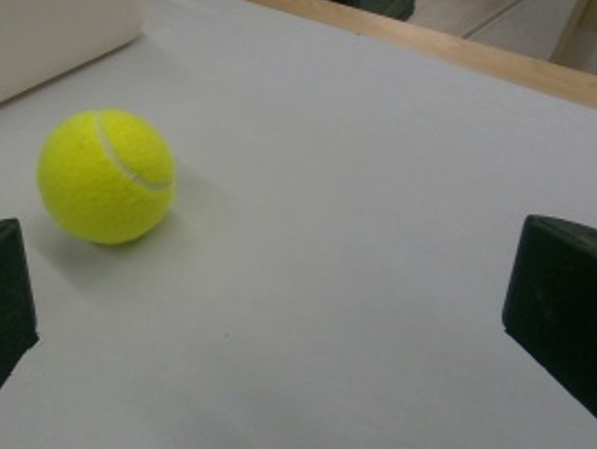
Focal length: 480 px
Checking: how far is the ball from my camera right now, in cm?
Approximately 21.0 centimetres.
What's the minimum gripper opening that fits around the ball, in cm?
Approximately 6.1 centimetres.
